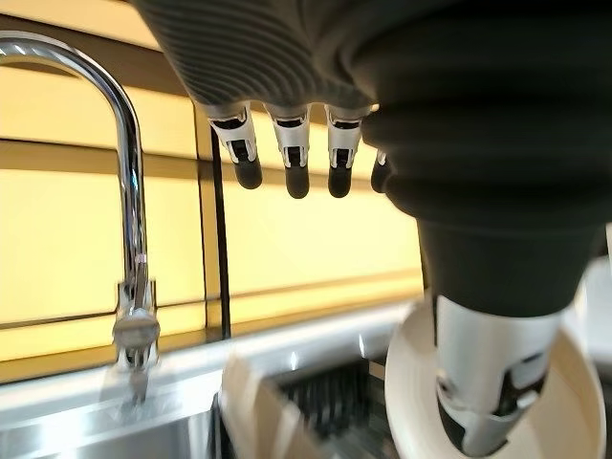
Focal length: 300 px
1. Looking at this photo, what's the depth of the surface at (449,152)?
The surface at (449,152) sits about 1.8 inches away.
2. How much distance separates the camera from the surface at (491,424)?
Somewhere near 2.8 inches.
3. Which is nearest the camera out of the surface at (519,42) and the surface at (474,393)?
It looks like the surface at (519,42) is nearer.
